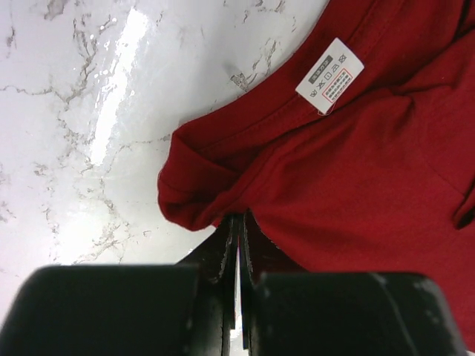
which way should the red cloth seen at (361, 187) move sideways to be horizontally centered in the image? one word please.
left

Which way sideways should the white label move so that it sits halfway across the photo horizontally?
left

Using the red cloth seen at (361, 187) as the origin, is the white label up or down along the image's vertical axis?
up

